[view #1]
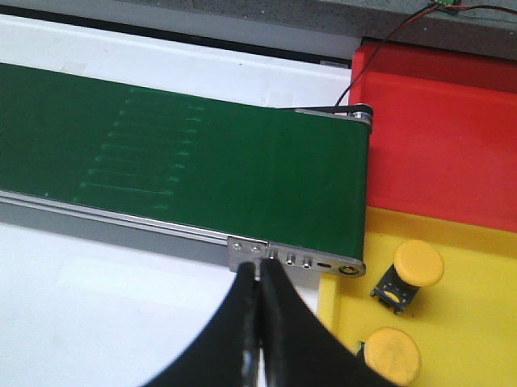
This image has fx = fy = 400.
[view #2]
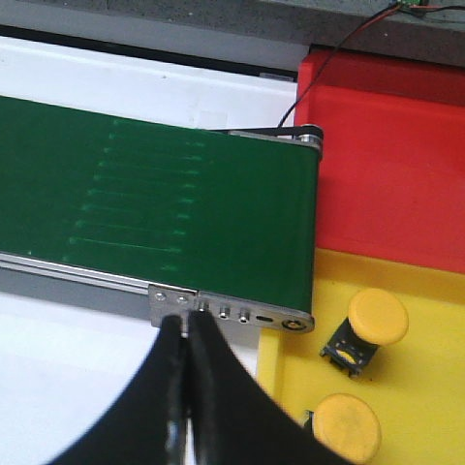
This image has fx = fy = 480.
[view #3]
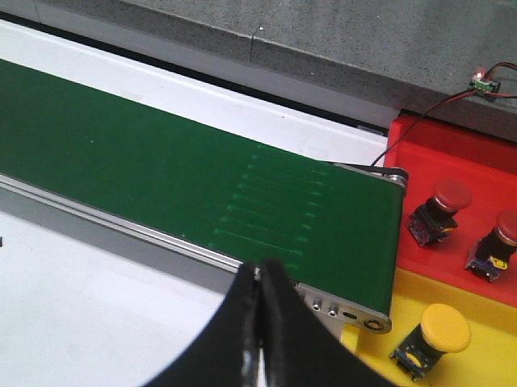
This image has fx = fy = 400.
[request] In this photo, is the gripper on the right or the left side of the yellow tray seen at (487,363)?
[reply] left
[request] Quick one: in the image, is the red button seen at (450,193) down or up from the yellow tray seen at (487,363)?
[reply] up
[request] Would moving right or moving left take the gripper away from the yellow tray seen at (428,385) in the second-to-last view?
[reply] left
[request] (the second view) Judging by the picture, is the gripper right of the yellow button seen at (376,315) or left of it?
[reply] left
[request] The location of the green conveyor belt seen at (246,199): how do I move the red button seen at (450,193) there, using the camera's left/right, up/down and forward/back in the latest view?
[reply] left by 20.5 cm, down by 0.6 cm, back by 2.2 cm
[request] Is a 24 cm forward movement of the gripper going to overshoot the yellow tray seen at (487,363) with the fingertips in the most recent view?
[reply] yes
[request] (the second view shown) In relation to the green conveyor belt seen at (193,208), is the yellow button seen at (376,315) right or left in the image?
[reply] right
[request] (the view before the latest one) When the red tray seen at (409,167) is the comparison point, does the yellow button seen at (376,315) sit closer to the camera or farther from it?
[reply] closer
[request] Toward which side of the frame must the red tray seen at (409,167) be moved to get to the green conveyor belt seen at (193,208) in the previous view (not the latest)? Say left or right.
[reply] left
